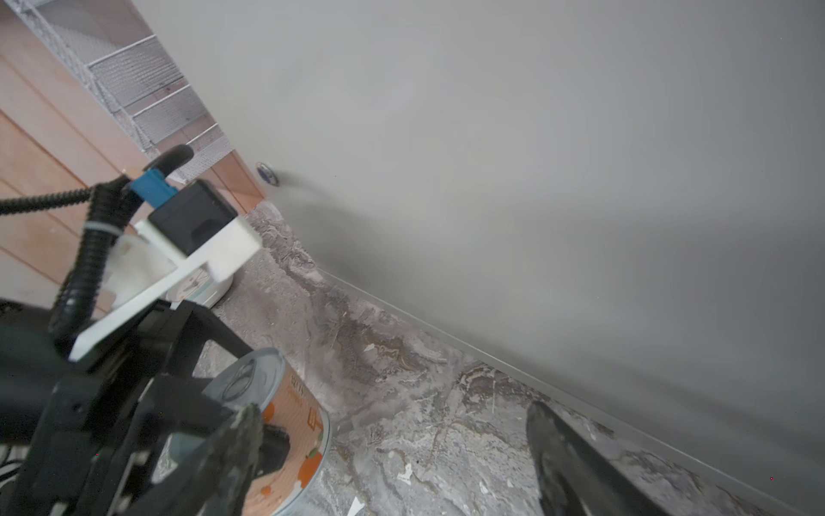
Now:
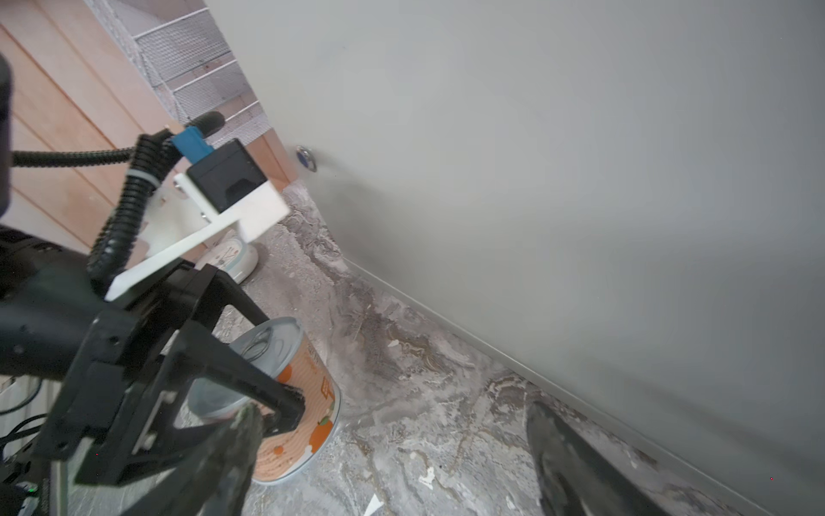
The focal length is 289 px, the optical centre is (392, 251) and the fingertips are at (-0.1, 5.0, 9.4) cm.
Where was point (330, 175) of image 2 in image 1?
[300, 194]
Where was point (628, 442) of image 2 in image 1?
[589, 417]
